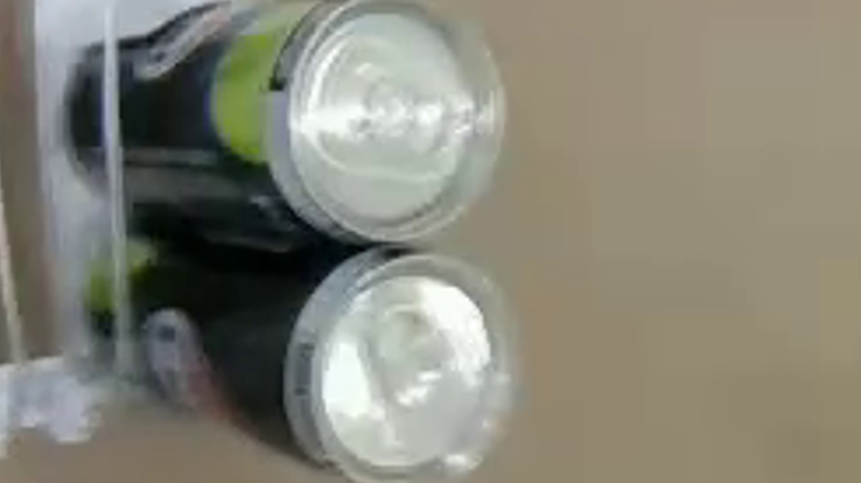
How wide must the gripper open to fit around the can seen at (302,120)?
0.051 m
